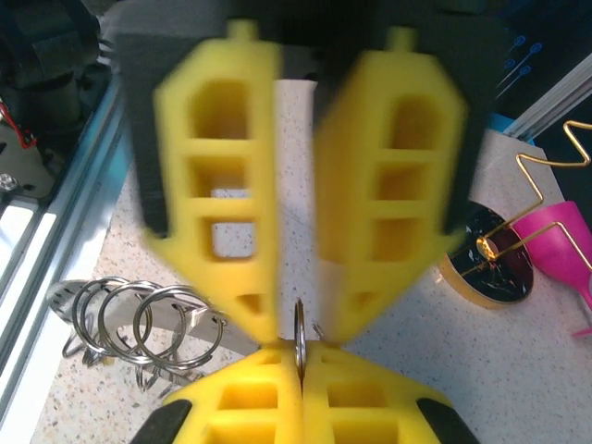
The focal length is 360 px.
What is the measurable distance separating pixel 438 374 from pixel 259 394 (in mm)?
377

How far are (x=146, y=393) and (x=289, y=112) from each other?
15.30 inches

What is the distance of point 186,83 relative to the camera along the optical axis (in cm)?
6.0

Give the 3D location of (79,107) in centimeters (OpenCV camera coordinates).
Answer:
(-22.1, -11.9, 36.2)

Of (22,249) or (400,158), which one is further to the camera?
(22,249)

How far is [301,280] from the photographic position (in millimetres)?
388

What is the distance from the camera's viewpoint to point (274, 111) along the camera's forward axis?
6.3 cm

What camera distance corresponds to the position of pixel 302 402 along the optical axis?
6.2 cm

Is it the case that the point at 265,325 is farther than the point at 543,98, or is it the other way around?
the point at 543,98

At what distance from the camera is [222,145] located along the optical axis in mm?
63

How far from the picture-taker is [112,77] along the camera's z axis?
0.437m

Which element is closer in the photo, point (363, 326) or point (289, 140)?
point (363, 326)

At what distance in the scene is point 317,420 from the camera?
5.7 cm

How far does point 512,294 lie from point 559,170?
375mm

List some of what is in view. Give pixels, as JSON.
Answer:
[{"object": "thin silvery ring", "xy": [299, 324]}]

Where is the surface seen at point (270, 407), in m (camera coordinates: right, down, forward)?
(-0.005, 0.037, 0.072)

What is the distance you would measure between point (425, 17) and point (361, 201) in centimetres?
3.3

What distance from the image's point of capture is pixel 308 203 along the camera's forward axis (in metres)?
0.444
